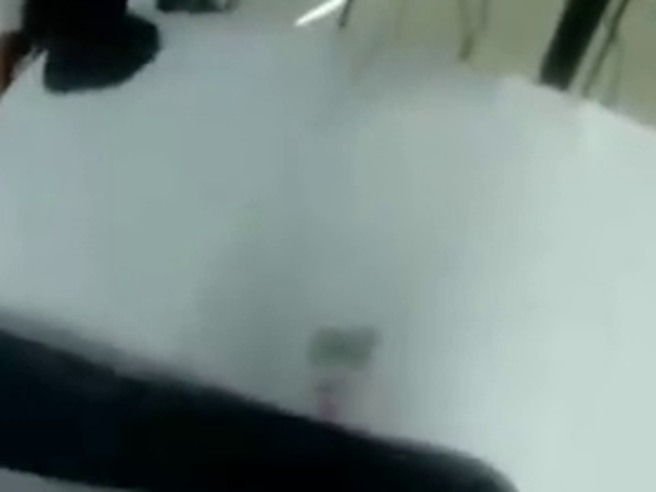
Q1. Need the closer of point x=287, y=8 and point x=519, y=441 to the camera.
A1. Point x=519, y=441

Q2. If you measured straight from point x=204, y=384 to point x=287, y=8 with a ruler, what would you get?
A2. Roughly 68.2 in

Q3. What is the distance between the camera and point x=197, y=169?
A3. Roughly 9.8 in

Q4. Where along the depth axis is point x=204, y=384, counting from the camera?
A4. Roughly 7.2 in

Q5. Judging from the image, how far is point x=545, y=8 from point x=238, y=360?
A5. Roughly 80.6 in

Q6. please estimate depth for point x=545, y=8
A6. Roughly 69.1 in

